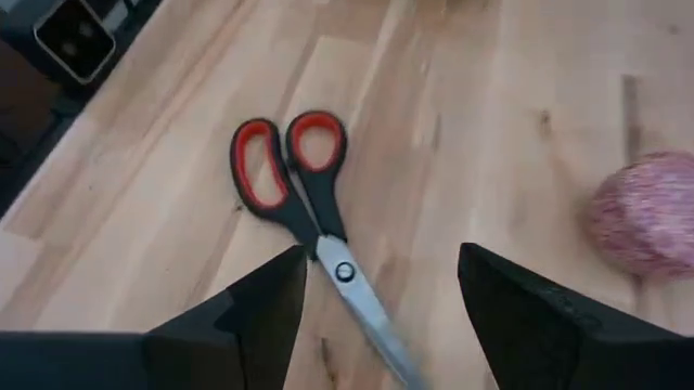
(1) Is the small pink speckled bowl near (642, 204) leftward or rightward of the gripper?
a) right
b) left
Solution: a
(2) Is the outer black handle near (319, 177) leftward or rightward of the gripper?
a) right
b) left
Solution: b
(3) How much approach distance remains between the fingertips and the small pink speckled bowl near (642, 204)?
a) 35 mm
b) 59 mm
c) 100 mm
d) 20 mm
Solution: b
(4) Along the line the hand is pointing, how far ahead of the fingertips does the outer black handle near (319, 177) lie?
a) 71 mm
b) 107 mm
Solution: b
